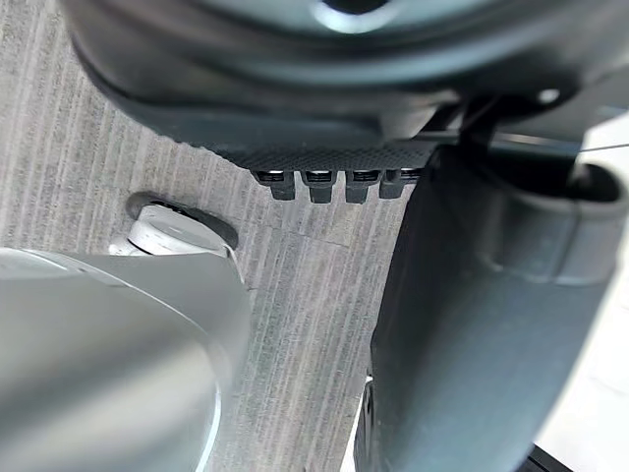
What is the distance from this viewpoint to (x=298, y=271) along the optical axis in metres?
0.66

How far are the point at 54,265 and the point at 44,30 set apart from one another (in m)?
0.56

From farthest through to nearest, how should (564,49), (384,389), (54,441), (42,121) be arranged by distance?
(42,121), (54,441), (384,389), (564,49)

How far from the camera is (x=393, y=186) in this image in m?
0.11

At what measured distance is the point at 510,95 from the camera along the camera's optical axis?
0.05 meters

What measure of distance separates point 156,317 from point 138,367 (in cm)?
3.0

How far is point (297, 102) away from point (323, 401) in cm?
80.6

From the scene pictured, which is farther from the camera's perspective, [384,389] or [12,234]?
[12,234]

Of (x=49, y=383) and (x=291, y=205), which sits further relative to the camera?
(x=291, y=205)

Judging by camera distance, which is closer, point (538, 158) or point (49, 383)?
point (538, 158)

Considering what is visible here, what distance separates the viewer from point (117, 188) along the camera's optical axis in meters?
0.51

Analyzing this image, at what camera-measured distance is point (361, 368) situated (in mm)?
774

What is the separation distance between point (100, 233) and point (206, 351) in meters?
0.49

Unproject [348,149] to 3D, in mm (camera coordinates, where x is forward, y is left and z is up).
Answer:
(66, -4, 23)

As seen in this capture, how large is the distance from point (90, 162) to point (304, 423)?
0.71 m

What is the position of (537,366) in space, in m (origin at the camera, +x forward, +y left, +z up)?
(0.049, -0.034, -0.019)

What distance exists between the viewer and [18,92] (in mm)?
433

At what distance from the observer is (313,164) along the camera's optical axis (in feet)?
0.26

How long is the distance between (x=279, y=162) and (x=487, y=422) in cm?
7.4

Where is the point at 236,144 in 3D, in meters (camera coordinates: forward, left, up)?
(0.065, 0.021, 0.024)

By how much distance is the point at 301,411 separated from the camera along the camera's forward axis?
0.72 metres

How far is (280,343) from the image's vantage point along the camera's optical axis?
2.187 ft

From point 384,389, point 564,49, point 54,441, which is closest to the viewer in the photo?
point 564,49
